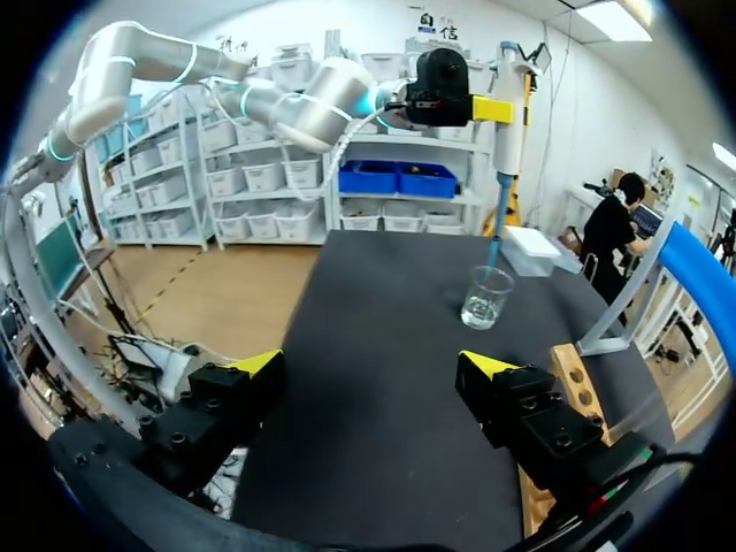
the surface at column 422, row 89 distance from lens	0.24 metres
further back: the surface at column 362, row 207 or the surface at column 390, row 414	the surface at column 362, row 207
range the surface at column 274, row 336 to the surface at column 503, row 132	1.38 metres
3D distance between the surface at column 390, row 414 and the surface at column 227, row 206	2.48 metres
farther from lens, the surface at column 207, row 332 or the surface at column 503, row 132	the surface at column 207, row 332
